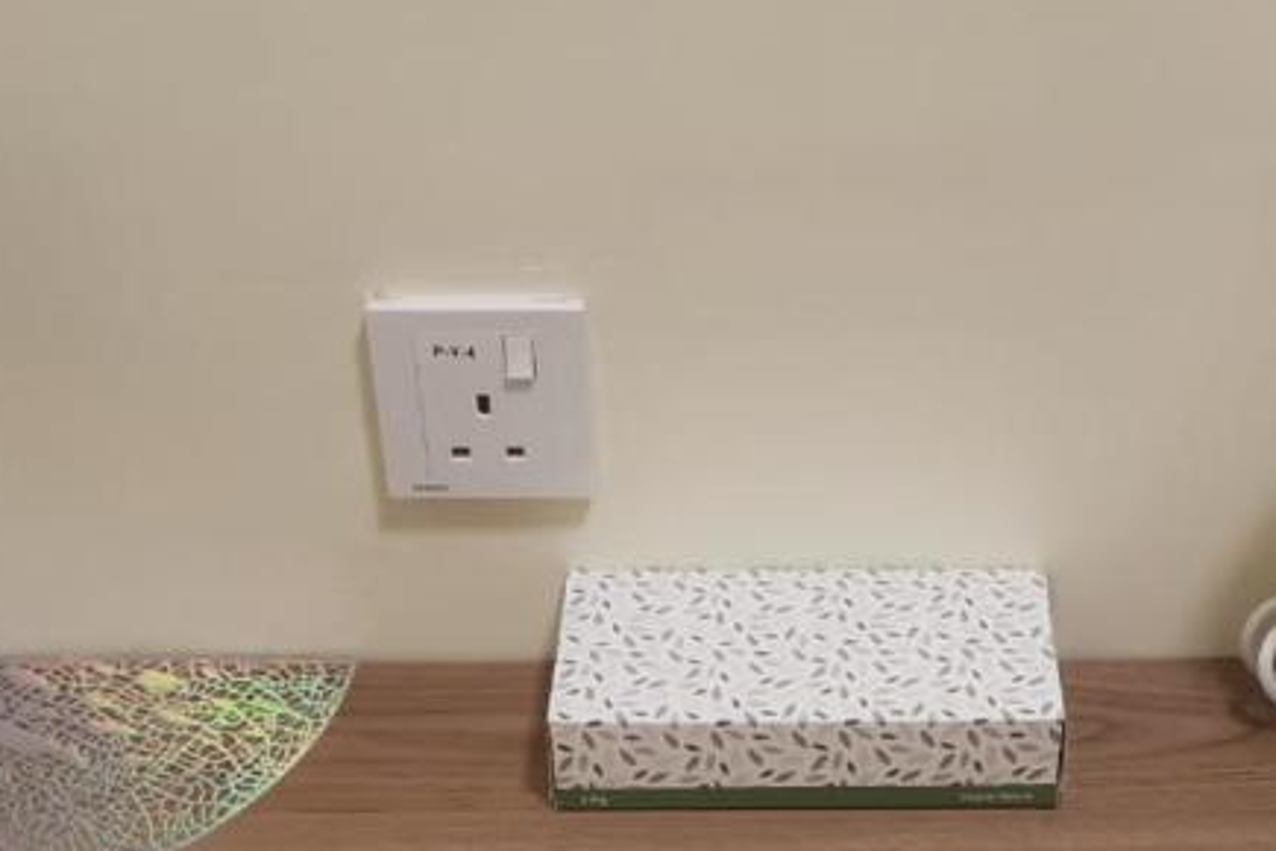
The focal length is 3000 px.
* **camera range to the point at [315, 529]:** 110.8 centimeters
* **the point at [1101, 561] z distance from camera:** 112.0 centimeters
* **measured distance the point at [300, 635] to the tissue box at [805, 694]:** 21.0 centimeters
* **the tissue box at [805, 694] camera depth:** 105.9 centimeters
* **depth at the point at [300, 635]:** 114.1 centimeters
